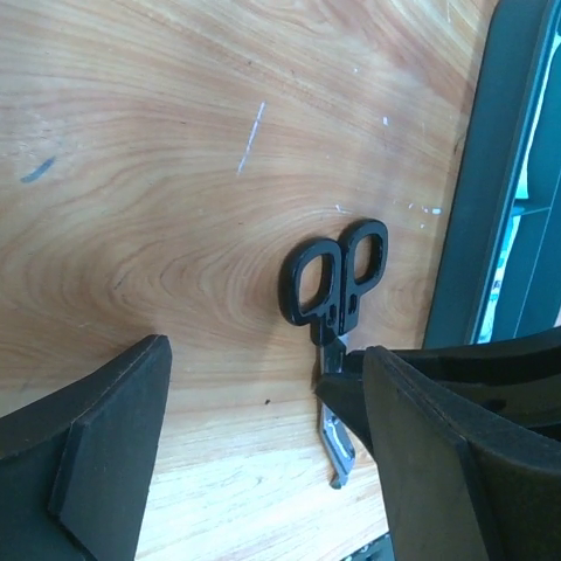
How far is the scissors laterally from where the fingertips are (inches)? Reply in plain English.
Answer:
Seen from the wrist camera, the scissors is offset from the fingertips by 1.0 in right.
